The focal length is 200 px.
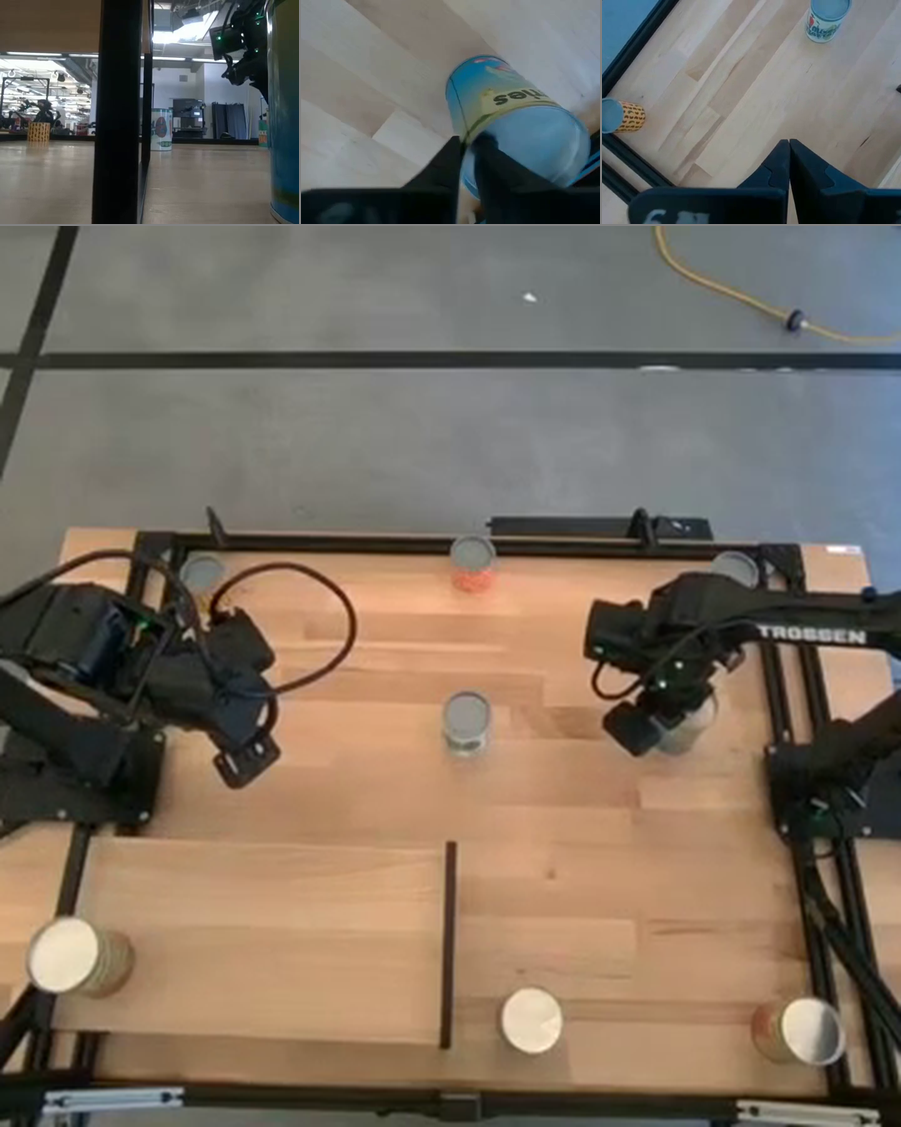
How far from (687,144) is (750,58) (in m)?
0.215

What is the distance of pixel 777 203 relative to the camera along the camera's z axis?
35 mm

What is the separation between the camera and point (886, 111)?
0.360 meters

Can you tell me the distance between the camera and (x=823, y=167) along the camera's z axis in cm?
7.1

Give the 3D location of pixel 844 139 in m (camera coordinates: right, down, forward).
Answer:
(0.177, 0.051, 0.368)

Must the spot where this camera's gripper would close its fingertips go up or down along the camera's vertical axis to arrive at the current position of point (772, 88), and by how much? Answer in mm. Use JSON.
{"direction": "up", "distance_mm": 66}

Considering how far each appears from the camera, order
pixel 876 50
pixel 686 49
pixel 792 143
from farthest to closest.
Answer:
pixel 686 49 > pixel 876 50 > pixel 792 143

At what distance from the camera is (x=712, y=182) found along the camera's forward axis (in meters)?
0.399

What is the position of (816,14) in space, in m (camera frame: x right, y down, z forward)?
(0.106, -0.159, 0.320)

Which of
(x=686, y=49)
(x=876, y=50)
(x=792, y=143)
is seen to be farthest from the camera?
(x=686, y=49)

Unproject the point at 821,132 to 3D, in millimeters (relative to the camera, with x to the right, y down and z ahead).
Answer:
(134, 40, 376)

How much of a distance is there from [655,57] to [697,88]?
0.387 feet

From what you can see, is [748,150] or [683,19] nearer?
[748,150]

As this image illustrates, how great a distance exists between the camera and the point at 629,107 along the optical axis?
15.73 inches

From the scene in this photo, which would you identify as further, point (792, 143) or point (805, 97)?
point (805, 97)

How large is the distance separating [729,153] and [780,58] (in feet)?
0.702

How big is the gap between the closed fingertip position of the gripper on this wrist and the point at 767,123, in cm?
28.6

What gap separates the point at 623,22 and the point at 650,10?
0.203 ft

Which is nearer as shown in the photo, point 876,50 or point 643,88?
point 876,50

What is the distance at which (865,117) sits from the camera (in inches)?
14.40

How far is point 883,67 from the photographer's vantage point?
0.369 metres

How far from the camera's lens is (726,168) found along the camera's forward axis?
15.64 inches

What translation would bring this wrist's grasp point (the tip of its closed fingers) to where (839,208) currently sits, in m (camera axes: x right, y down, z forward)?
(0.001, 0.003, -0.063)

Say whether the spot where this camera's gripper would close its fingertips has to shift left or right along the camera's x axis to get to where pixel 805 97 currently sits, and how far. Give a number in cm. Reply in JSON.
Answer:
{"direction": "right", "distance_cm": 8.8}

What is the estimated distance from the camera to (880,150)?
35.5 centimetres

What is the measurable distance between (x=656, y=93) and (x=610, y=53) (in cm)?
14.2

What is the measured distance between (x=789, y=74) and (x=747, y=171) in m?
0.206
